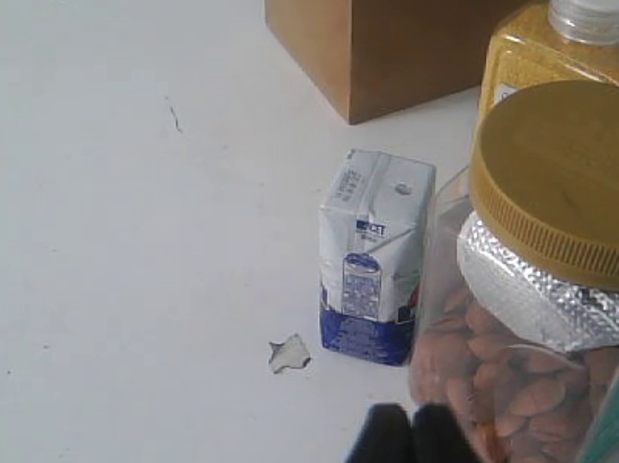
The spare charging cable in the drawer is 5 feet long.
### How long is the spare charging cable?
5 feet

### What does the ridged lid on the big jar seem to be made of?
Plastic

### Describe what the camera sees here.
A small white and blue drink carton stands on a white surface next to a clear jar of brown nuts with a gold lid. Behind them are part of a brown box and a container of yellow contents. A small torn scrap lies in front of the carton, and dark gripper tips show at the bottom edge.

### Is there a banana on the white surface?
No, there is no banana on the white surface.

### So is the small foil scrap at (286,352) left of the fingers, or right of them?
Left.

